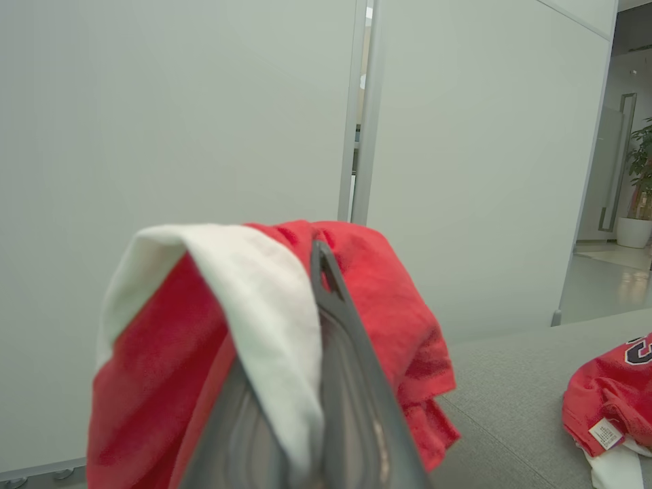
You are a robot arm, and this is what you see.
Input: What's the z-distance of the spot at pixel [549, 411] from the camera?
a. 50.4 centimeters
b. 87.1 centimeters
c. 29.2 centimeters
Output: a
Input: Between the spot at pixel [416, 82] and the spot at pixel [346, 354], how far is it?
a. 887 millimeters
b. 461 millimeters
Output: a
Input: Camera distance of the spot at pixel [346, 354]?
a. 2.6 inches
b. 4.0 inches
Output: a
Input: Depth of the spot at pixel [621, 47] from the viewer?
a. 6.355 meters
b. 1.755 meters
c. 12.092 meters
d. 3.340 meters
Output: d
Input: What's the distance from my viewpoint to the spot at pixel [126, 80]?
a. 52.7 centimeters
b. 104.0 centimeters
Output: a
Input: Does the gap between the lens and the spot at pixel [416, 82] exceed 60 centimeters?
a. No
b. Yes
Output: b
